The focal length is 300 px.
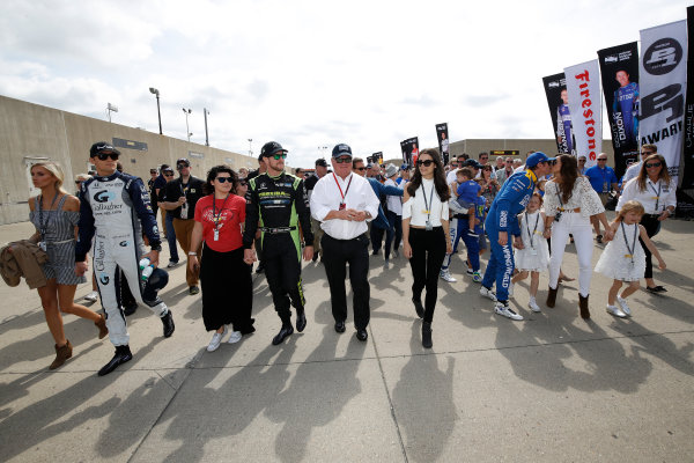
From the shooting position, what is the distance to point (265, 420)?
2.25 m

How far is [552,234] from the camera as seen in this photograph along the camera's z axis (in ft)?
13.2

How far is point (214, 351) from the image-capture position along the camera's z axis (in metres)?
3.26

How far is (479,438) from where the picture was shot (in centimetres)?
205

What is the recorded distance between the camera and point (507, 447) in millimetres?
1972

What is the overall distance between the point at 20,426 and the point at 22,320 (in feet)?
8.57

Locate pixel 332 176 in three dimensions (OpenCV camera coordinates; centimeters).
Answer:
(-16, -61, 333)

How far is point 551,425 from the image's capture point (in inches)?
84.2

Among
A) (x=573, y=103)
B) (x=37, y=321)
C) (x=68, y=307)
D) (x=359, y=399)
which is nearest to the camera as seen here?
(x=359, y=399)

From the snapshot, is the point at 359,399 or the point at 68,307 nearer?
the point at 359,399

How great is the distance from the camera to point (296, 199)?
3311mm

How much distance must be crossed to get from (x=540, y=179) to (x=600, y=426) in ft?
13.4

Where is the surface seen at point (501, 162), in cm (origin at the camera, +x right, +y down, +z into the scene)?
(502, -224, 977)

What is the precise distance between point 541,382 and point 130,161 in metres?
25.4

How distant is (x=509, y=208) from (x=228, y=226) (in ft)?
10.8

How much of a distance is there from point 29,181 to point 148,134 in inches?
461

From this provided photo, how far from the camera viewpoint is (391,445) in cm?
202

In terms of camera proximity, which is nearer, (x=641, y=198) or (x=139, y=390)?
(x=139, y=390)

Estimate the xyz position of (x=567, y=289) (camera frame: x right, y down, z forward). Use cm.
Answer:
(352, 93, 480)

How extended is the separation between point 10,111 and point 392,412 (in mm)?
17671

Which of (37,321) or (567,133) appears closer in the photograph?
(37,321)

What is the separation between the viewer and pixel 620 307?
3947 mm

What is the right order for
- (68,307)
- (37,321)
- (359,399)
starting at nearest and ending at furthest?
1. (359,399)
2. (68,307)
3. (37,321)
